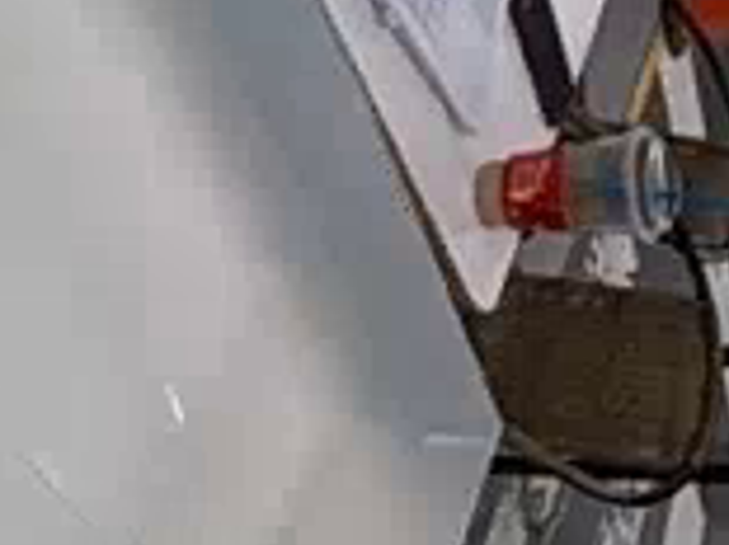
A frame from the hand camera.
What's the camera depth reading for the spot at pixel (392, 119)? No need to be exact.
I'd say 79 centimeters.
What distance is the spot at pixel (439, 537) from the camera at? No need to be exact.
It's about 44 centimeters away.
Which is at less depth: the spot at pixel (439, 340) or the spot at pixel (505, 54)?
The spot at pixel (439, 340) is nearer.
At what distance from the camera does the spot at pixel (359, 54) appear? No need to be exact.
76 centimeters.
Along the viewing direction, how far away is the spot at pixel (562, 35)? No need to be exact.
108 centimeters or so.
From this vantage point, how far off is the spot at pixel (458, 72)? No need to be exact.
Somewhere near 86 centimeters.
